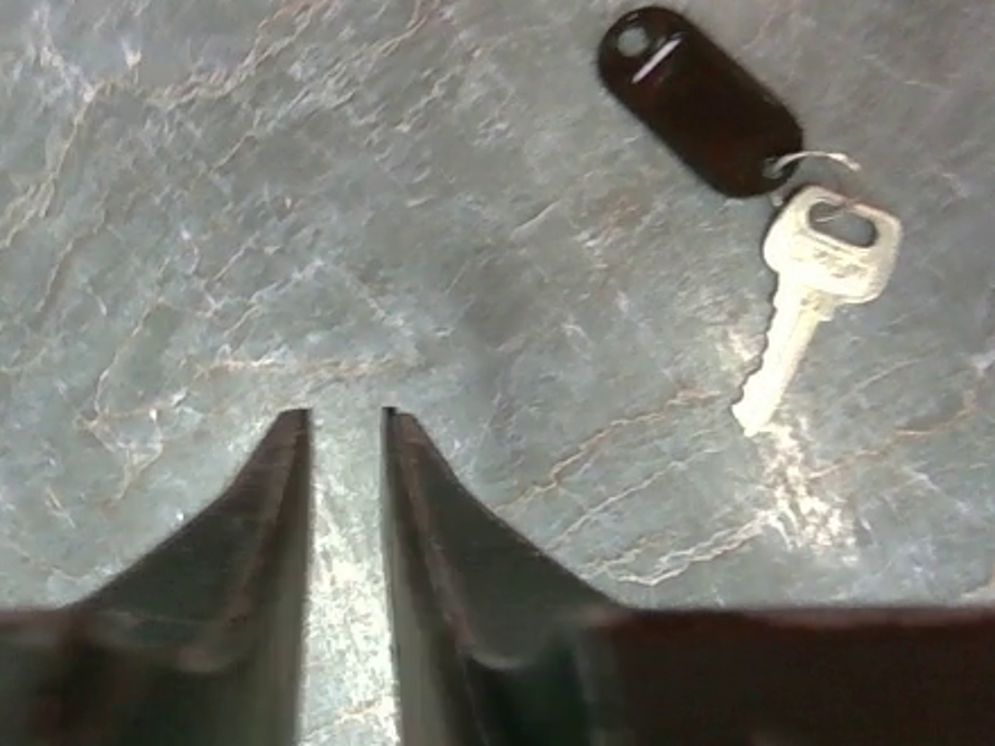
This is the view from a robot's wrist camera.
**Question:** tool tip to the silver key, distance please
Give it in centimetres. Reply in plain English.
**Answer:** Straight-line range from the fingertips to the silver key: 12 cm.

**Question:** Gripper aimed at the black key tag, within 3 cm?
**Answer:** No

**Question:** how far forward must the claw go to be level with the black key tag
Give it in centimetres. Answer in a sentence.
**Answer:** Measured along the approach axis, the fingertips are short of the black key tag by 9 cm.

